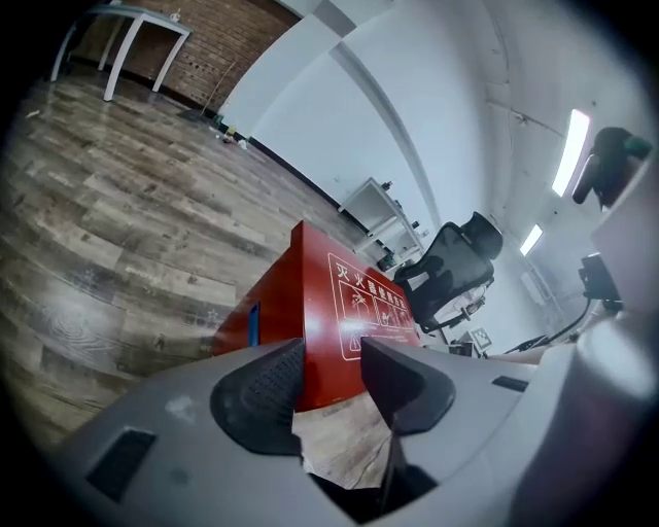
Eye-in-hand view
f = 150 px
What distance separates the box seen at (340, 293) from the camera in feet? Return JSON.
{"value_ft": 0.6}
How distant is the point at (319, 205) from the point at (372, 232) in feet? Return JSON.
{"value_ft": 5.0}
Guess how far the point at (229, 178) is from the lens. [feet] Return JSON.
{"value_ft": 3.0}
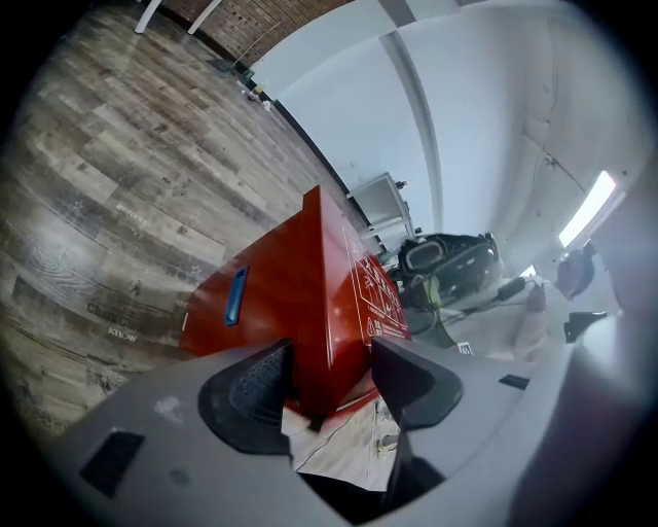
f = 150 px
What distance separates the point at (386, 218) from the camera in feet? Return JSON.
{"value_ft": 9.5}
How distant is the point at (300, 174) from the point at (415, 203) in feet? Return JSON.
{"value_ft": 7.2}
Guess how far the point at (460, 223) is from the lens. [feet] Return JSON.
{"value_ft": 9.2}
